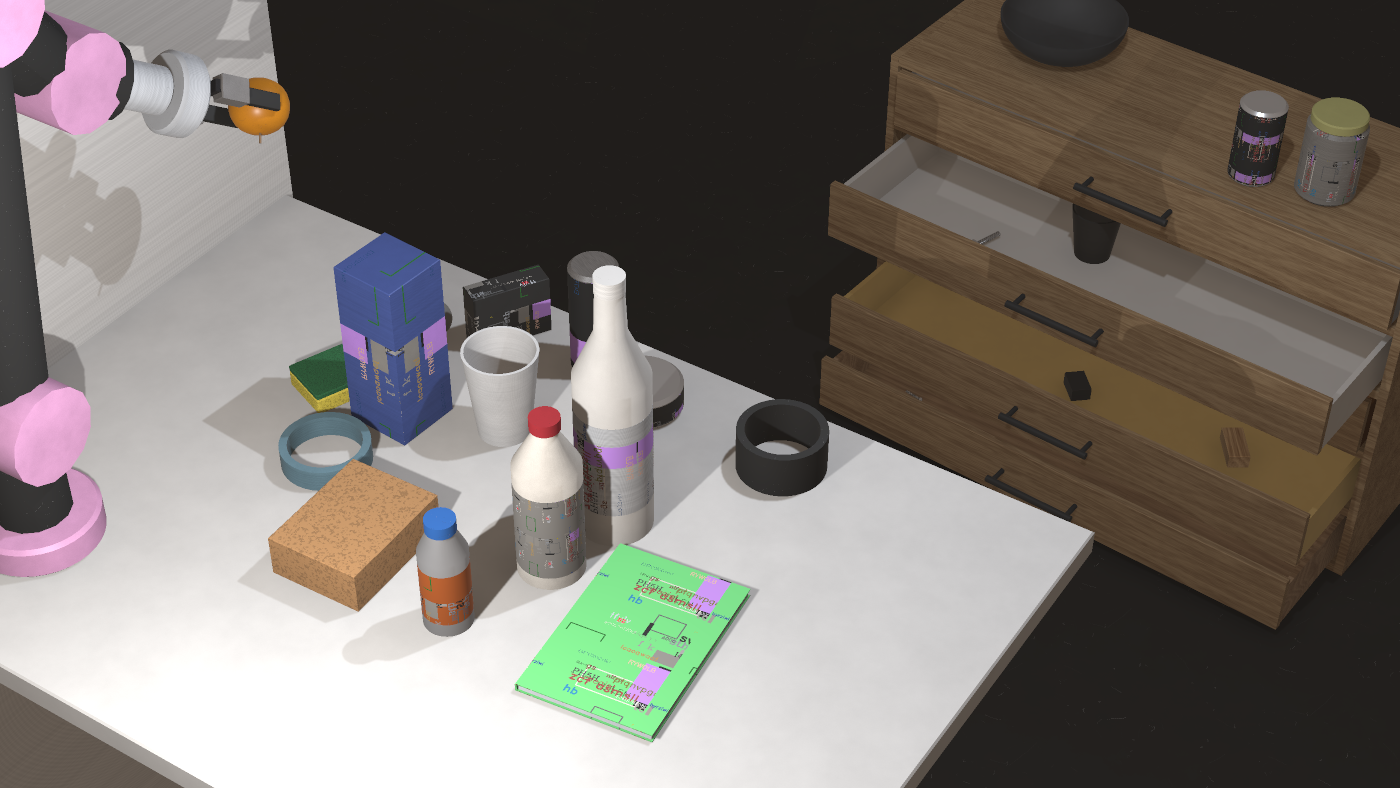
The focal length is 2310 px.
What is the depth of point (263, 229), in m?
2.632
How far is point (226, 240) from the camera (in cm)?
261.5
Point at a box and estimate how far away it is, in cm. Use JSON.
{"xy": [394, 337], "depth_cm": 225.9}
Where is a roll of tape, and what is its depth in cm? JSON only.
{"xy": [317, 429], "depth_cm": 235.4}
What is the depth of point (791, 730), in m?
2.061
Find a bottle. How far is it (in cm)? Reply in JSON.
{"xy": [548, 504], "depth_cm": 212.2}
